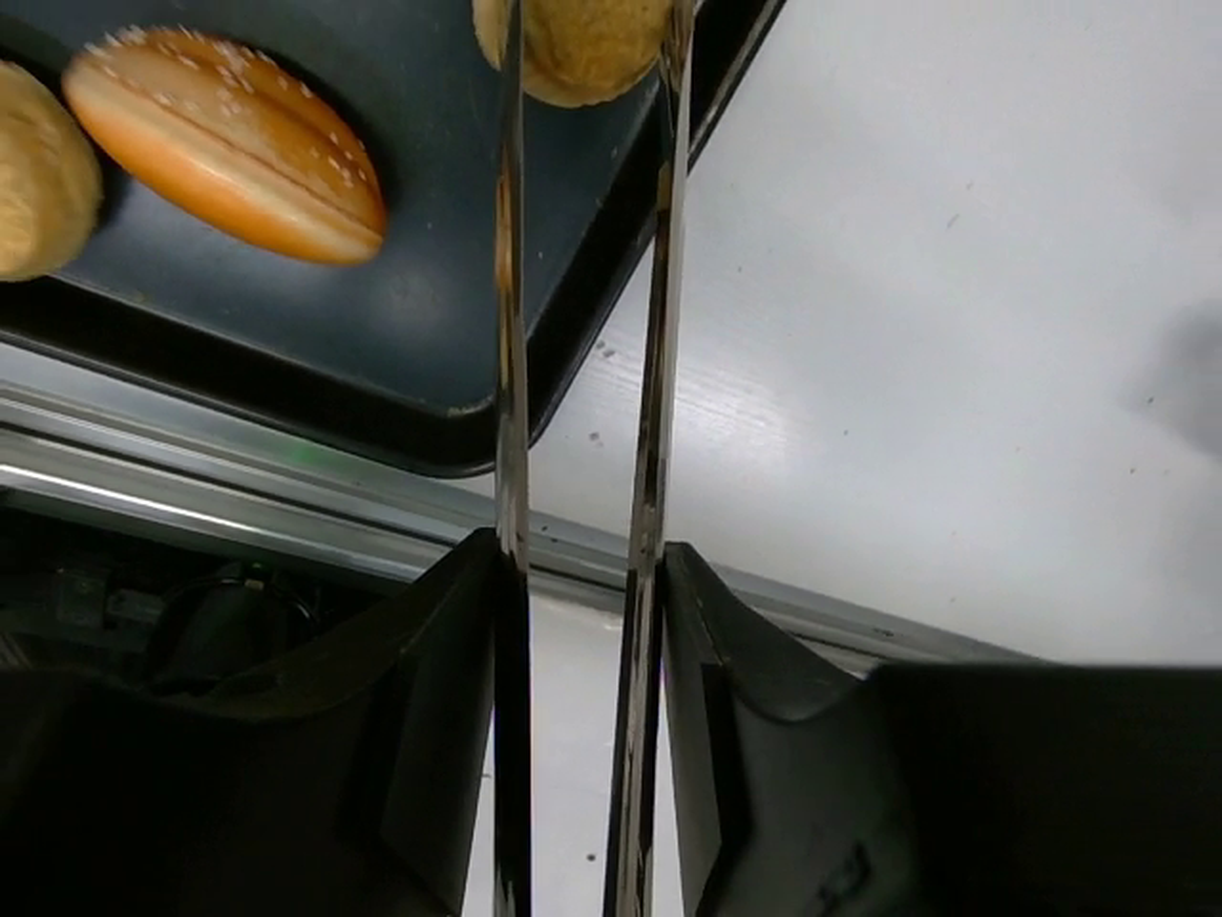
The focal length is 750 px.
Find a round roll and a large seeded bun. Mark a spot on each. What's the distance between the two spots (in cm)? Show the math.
Round roll: pixel (48, 167), depth ≈ 20.3 cm
Large seeded bun: pixel (197, 113), depth ≈ 18.8 cm
Difference across the image ≈ 5.0 cm
Depth difference = 20.3 - 18.8 = 1.5 cm
Total distance = sqrt(difference across the image^2 + depth difference^2) = sqrt(5.0^2 + 1.5^2) = 5.2 cm
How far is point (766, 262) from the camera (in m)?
0.284
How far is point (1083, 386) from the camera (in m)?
0.345
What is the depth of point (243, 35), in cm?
21.6
